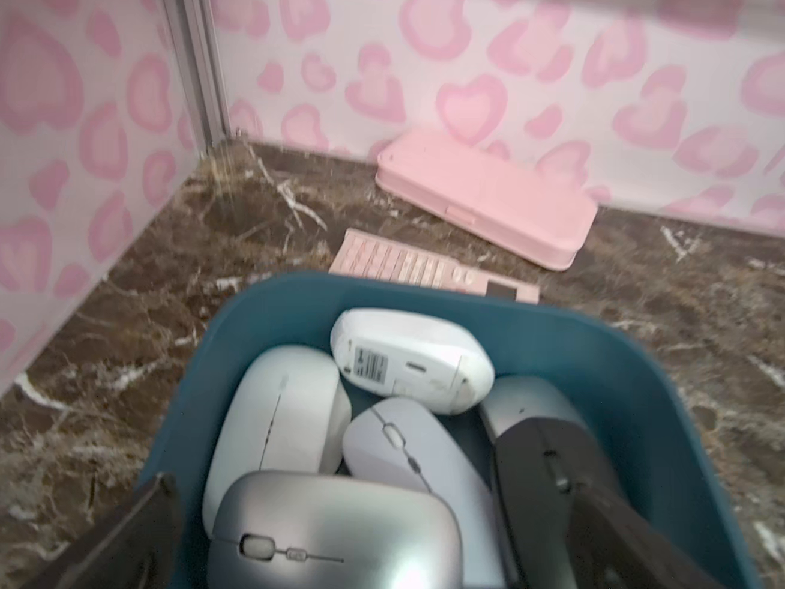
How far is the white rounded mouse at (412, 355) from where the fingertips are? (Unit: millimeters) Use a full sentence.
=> Measured from the fingertips, the white rounded mouse at (412, 355) is 138 millimeters away.
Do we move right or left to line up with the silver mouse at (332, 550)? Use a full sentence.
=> The silver mouse at (332, 550) is positioned to the gripper's left.
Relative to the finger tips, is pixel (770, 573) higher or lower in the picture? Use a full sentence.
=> In the picture, pixel (770, 573) appears lower than the finger tips.
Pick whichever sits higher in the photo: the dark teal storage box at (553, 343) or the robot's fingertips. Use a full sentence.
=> The dark teal storage box at (553, 343) is higher in the photo.
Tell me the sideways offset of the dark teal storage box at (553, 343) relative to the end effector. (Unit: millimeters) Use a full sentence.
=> Seen from the wrist camera, the dark teal storage box at (553, 343) is offset from the fingertips by 116 millimeters right.
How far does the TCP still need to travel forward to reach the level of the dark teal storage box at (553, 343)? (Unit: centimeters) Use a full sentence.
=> The dark teal storage box at (553, 343) lies ahead of the gripper tips, along the gripper axis, by 14.5 centimeters.
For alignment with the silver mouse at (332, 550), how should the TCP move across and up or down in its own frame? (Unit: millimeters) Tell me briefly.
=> You'd move 15 millimeters left and 88 millimeters down.
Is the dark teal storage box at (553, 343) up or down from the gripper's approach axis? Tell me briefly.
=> Move down.
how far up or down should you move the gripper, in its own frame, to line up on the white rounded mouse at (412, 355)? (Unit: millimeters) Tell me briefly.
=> It's 58 millimeters down in the gripper's frame.
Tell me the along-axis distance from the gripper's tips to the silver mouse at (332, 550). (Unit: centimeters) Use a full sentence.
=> In the pointing direction, the distance still to close between the jaws and the silver mouse at (332, 550) is 3.9 centimeters.
